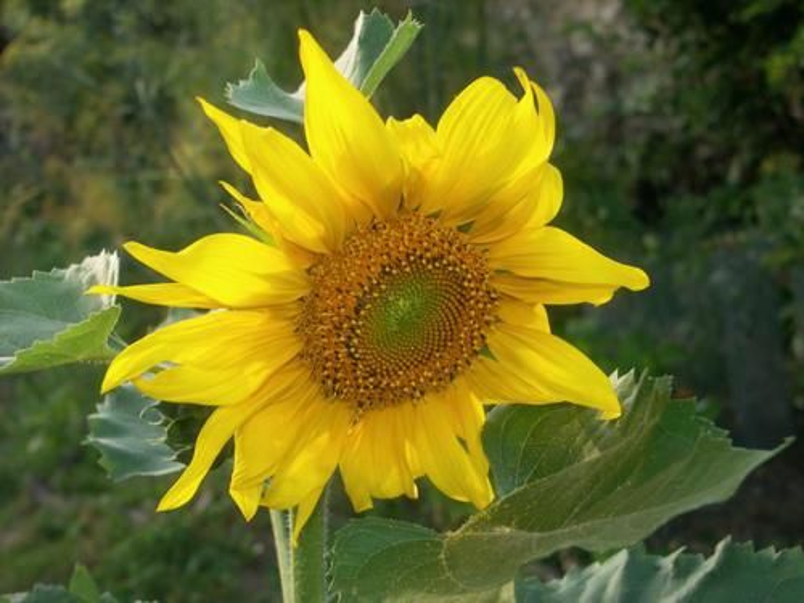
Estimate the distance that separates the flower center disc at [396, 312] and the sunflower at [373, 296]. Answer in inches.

Approximately 0.7 inches.

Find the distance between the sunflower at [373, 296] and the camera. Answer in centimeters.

Approximately 78.8 centimeters.

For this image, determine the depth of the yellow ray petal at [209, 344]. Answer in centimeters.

Approximately 74.7 centimeters.

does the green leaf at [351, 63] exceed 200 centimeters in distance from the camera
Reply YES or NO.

NO.

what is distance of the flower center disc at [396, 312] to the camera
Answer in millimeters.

Approximately 802 millimeters.

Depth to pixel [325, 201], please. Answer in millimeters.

Approximately 742 millimeters.

